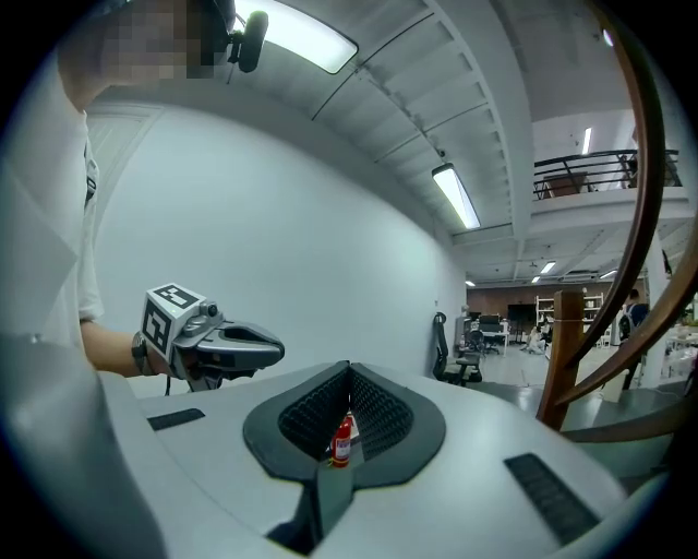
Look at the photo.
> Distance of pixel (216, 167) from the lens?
Its depth is about 61 cm.
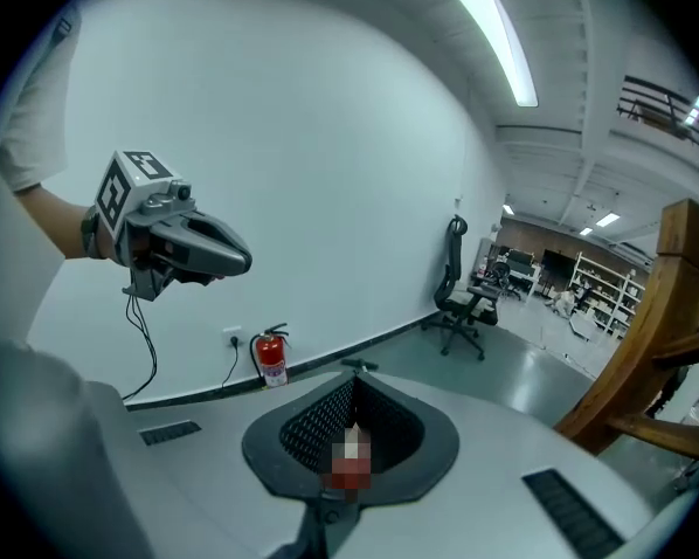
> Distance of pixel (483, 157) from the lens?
Its depth is about 143 cm.
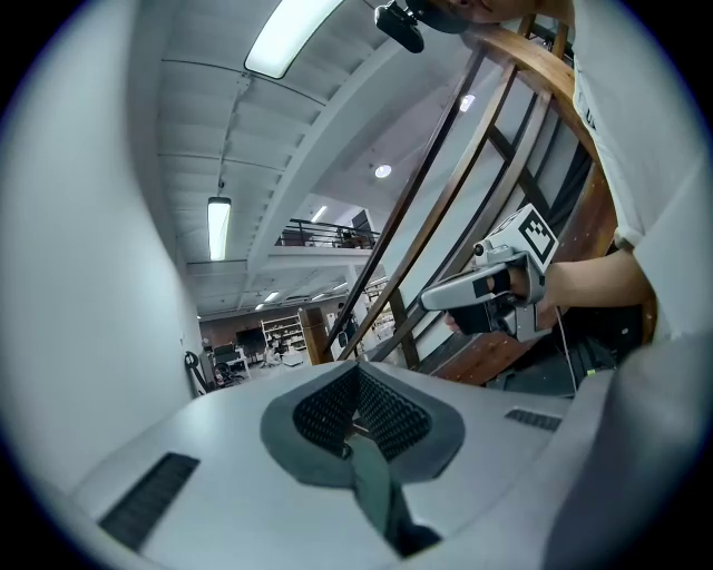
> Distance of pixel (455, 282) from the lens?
Its depth is about 16 cm.
